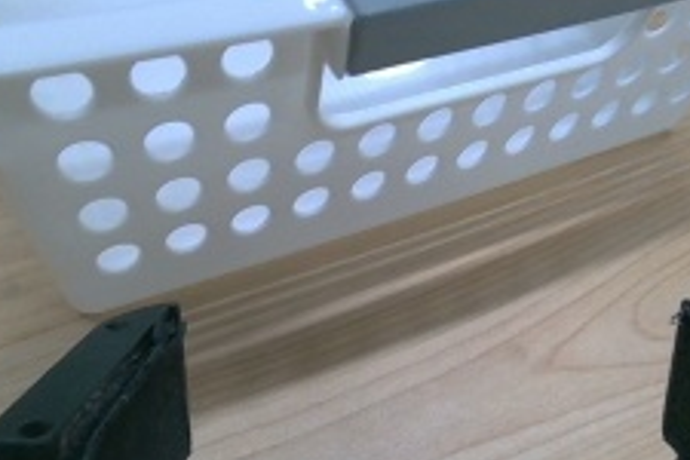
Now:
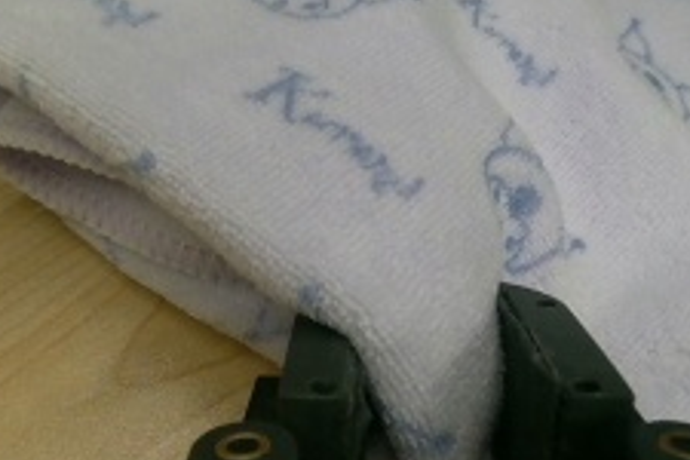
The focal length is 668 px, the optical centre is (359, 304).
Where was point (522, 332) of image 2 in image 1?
on the gripper
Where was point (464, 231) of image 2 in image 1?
out of view
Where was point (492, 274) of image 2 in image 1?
out of view
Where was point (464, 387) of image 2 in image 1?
out of view
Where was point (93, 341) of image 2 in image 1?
out of view
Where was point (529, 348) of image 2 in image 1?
on the gripper
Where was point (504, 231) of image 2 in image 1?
out of view
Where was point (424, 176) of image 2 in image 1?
out of view
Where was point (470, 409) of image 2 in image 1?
out of view
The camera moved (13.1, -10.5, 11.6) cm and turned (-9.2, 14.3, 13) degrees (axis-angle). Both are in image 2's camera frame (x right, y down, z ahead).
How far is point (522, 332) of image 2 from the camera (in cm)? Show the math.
Same point in image 1: it moves with the camera, so can't triangulate
Estimated depth ≈ 8.3 cm
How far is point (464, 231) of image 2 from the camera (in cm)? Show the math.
Same point in image 1: out of view, so can't triangulate
Estimated depth ≈ 8.9 cm
